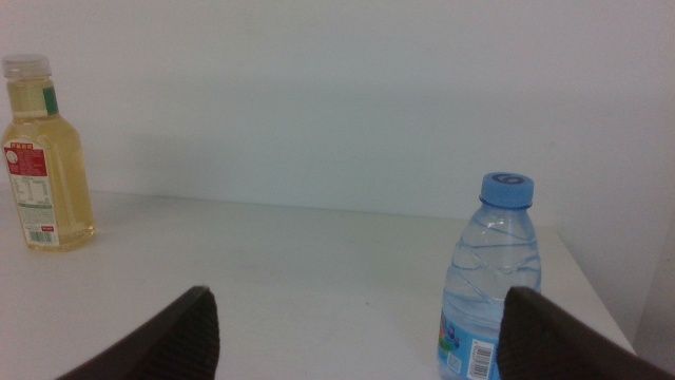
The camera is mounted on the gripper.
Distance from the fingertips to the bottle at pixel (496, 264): 216mm.
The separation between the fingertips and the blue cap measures 212mm.
